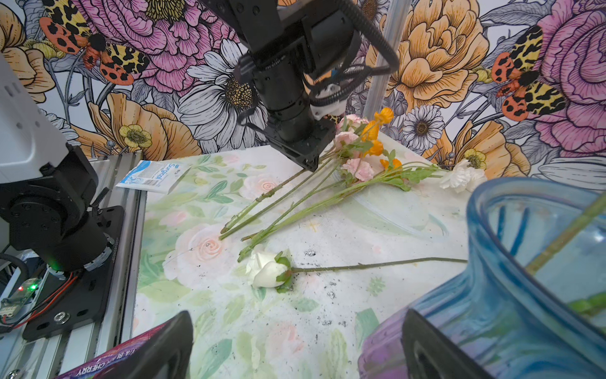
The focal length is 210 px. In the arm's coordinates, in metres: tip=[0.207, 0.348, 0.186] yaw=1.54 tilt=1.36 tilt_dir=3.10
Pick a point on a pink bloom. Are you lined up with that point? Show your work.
Pink bloom: at (358, 167)
Spot straight below the gripper: below the image
Error right in the image: about 0.151 m
Error up in the image: about 0.370 m
Image right, in the arm's axes = (cos(yaw), sin(yaw)) = (cos(1.54), sin(1.54)) = (0.031, 1.000)
Image up, in the arm's axes = (-sin(yaw), cos(yaw)) = (-1.000, 0.031)
Move = error right * image right + error up * image up = 0.151 * (0.031, 1.000) + 0.370 * (-1.000, 0.031) = (-0.365, 0.162) m
Target = tip + move = (0.207, 0.348) + (-0.365, 0.162) = (-0.158, 0.510) m
Distance to move = sqrt((-0.365)^2 + 0.162^2) = 0.399 m
Lined up (within 0.02 m)? 0.399 >= 0.02, so no
